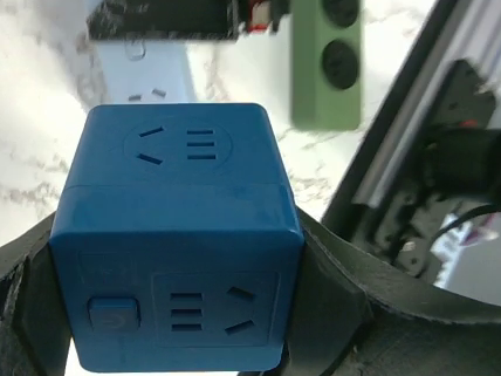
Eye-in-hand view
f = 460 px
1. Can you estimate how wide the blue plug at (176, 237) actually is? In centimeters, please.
5.7 cm
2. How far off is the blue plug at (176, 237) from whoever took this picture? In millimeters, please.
104 mm
